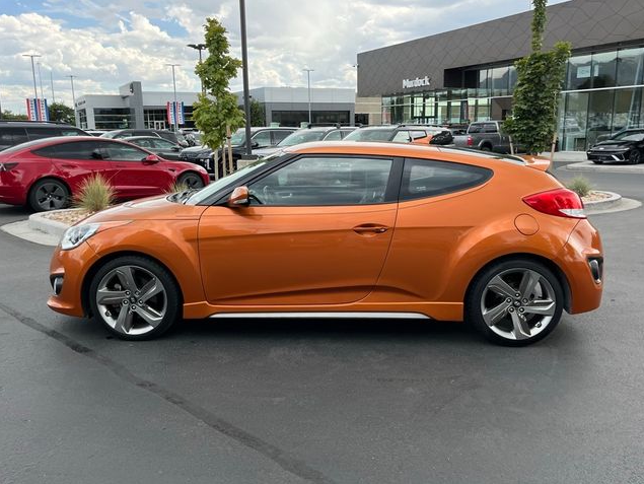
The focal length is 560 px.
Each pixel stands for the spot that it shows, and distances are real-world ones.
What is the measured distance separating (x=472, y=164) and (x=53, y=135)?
14861 millimetres

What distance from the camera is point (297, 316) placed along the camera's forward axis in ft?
14.4

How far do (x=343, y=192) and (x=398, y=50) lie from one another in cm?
4481

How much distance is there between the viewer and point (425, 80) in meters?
42.9

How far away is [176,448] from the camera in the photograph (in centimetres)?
301

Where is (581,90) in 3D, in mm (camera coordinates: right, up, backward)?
(14272, 8306, -30899)

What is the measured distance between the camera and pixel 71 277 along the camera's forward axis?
4443 millimetres

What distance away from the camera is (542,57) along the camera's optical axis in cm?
1318

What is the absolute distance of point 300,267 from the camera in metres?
4.30

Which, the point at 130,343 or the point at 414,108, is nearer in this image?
the point at 130,343

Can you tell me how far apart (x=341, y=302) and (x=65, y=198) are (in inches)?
347

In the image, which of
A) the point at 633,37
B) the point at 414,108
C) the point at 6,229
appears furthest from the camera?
the point at 414,108

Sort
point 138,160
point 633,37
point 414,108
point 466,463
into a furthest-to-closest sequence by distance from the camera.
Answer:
point 414,108, point 633,37, point 138,160, point 466,463

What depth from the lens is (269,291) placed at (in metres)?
4.37

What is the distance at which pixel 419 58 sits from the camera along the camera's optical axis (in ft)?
143

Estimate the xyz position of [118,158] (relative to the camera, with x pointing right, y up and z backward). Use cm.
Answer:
(-422, 172, -1165)

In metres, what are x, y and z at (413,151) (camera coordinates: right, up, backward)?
(0.73, 0.72, -4.50)

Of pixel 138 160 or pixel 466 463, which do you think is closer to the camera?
pixel 466 463

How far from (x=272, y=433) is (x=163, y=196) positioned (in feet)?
9.29

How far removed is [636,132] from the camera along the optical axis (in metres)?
23.8

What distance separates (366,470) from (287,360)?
4.80 feet

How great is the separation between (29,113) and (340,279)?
6224 cm

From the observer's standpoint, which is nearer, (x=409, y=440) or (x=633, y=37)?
(x=409, y=440)
